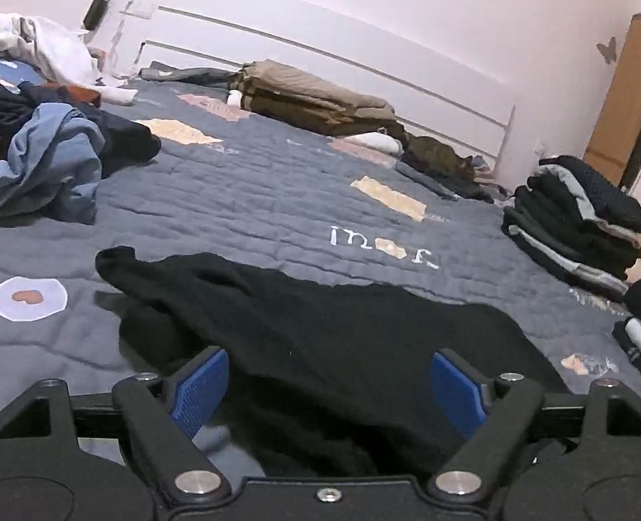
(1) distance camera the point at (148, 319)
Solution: Maybe 30.1cm.
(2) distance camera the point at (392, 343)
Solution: Maybe 43.0cm.
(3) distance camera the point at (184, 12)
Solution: Maybe 169.3cm.
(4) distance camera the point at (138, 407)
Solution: Maybe 8.5cm.
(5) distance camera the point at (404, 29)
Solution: Maybe 183.4cm.
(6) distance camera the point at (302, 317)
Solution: Maybe 42.1cm.
